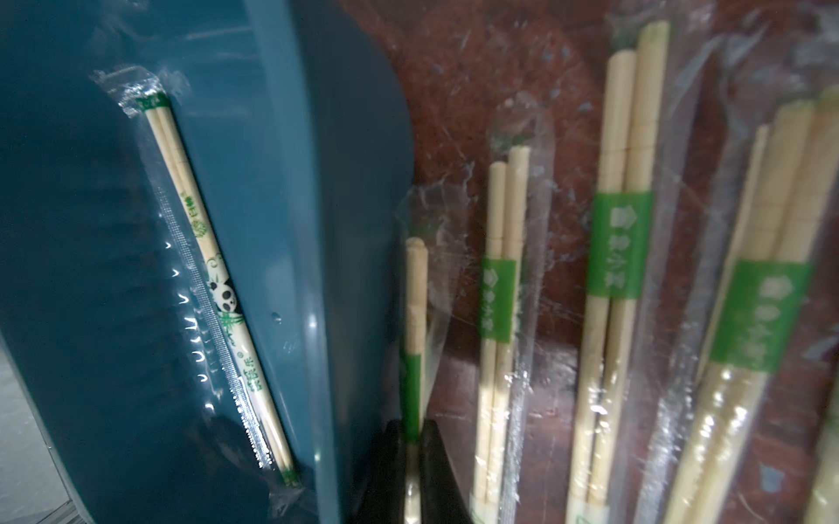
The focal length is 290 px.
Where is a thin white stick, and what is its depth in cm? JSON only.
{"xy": [158, 115], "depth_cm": 12.5}
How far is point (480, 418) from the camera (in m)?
0.114
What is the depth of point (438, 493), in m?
0.065
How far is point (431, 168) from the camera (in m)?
0.097
